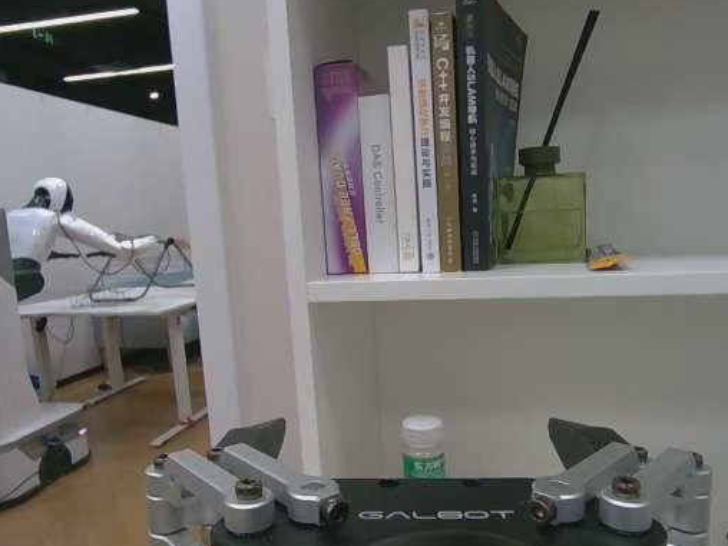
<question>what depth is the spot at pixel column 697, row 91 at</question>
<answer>Roughly 63.2 cm from the viewpoint.</answer>
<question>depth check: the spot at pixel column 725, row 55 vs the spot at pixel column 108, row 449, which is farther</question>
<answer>The spot at pixel column 108, row 449 is more distant.</answer>
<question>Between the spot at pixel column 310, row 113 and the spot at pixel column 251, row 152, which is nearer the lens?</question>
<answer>the spot at pixel column 310, row 113</answer>
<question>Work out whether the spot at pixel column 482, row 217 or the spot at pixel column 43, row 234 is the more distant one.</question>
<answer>The spot at pixel column 43, row 234 is more distant.</answer>
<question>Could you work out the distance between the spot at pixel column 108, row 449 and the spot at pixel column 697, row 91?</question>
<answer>I'd say 310.2 cm.</answer>
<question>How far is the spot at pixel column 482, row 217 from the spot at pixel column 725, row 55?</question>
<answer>I get 36.3 cm.</answer>
